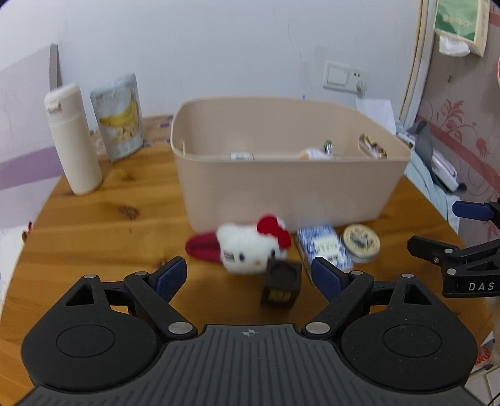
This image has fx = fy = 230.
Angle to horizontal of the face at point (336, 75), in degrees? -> 88 deg.
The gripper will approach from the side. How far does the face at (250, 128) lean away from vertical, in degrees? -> 4 deg.
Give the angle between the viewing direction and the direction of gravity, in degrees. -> 49 deg.
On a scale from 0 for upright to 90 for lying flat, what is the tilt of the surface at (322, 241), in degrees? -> 89 deg.
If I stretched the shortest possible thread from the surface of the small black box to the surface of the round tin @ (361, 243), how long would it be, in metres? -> 0.08 m.
